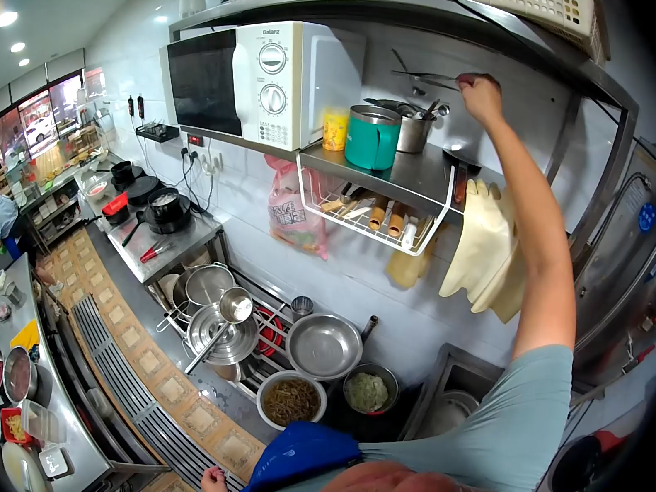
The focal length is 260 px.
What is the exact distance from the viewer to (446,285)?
0.462 meters

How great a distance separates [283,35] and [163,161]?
58.47 inches

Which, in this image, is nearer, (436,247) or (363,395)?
(436,247)

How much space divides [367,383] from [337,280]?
740 mm

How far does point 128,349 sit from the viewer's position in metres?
1.342

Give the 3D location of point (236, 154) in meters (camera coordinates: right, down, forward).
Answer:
(-0.386, -0.390, 0.988)

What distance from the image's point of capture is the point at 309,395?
3.366 ft

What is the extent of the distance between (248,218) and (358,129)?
0.975 m

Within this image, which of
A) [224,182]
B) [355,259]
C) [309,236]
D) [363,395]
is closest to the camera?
[309,236]

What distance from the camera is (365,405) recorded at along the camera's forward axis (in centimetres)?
125.2

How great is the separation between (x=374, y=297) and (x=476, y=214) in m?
0.748

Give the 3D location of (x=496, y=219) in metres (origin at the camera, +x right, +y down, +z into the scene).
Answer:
(0.291, -0.040, 0.365)

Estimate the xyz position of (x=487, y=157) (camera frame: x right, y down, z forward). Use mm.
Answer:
(415, -215, 529)

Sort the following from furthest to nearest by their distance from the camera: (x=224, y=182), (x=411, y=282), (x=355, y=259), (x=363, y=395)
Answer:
(x=363, y=395) > (x=224, y=182) > (x=355, y=259) > (x=411, y=282)

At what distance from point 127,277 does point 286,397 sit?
6.257ft

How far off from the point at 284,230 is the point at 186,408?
1335 millimetres

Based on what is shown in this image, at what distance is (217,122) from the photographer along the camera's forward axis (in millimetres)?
1111

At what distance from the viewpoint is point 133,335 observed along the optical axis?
1.434 m

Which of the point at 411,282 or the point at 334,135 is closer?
the point at 334,135

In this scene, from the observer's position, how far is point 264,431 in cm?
123.0

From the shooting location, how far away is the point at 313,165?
0.489 meters

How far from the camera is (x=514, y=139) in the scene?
289 millimetres
